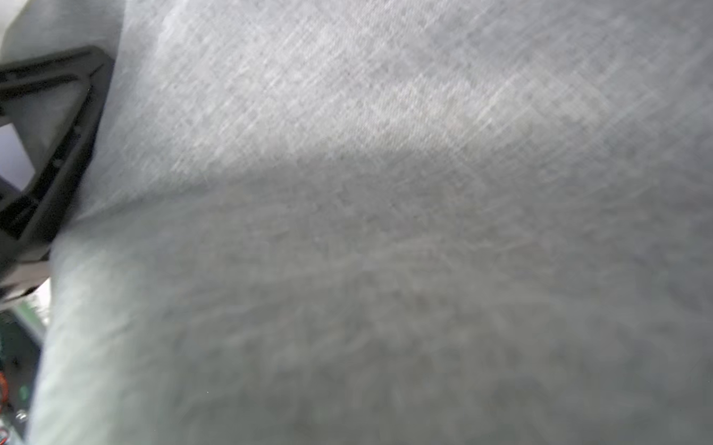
How far back from the lens is point (198, 8)?
11.3 centimetres
Distance to point (84, 177) exceeds distance to point (199, 56) by how much?
2.7 centimetres
So how far away from us is point (31, 215) in this picture?
13.6 centimetres
